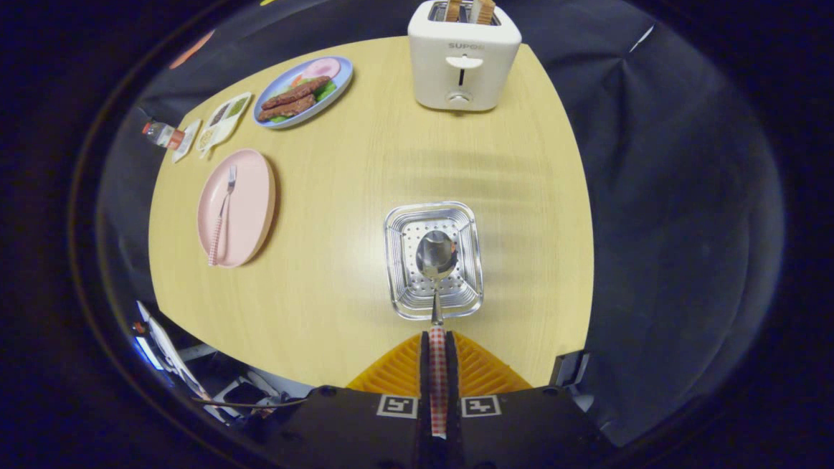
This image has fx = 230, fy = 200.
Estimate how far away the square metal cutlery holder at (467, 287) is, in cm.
28.1
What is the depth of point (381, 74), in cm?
30.6
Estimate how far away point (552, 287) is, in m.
0.286
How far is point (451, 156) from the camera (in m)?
0.301
